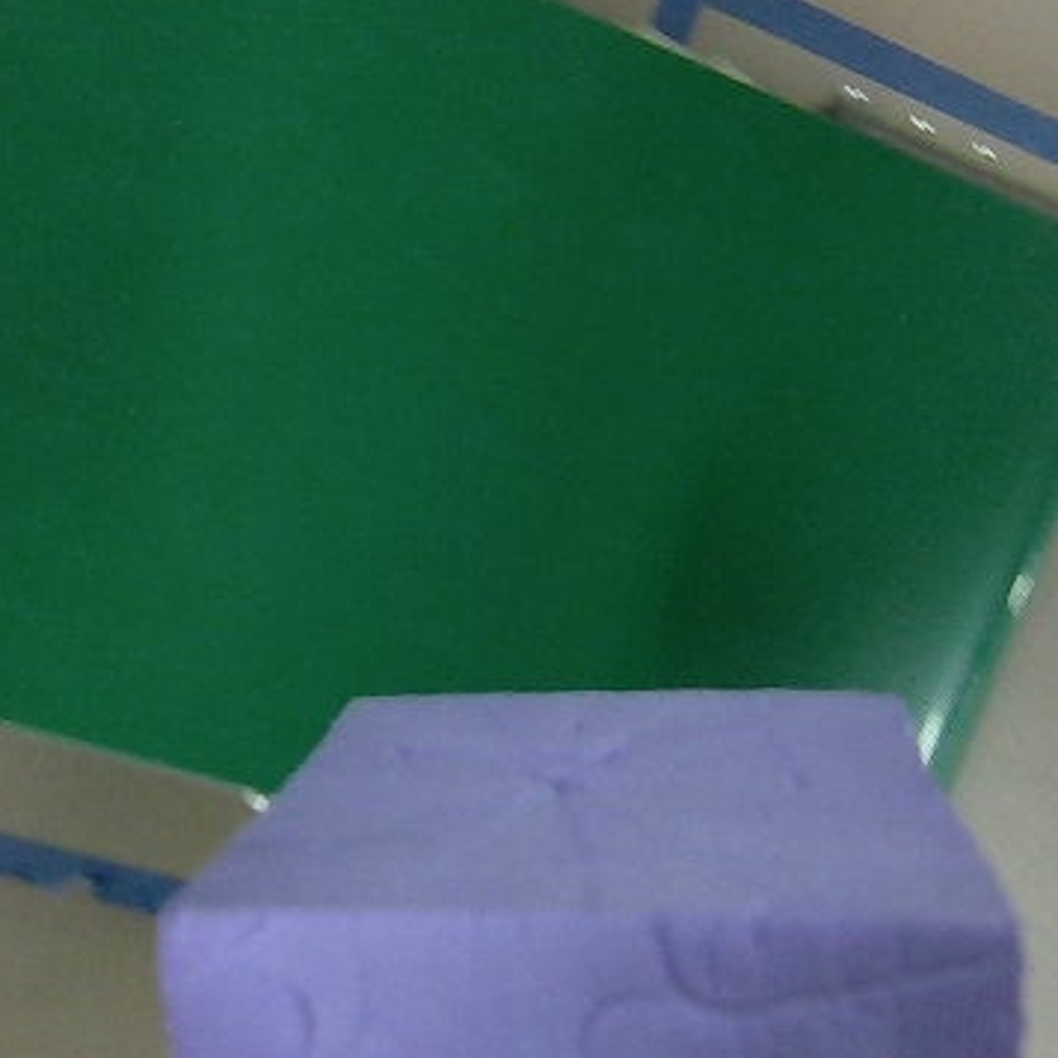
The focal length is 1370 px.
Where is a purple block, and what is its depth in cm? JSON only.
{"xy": [579, 979], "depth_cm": 10.6}
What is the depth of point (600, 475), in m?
0.249
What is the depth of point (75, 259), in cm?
22.7
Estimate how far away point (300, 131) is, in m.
0.232
